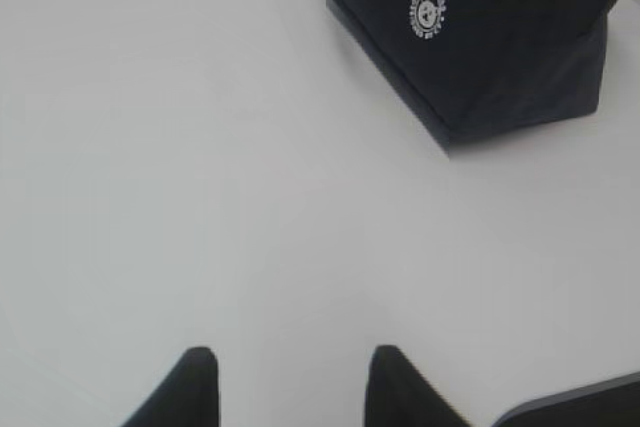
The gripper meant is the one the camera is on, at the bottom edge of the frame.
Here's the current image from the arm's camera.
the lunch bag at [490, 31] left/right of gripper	Right
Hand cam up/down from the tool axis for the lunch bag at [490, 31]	Up
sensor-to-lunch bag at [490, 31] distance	385 millimeters
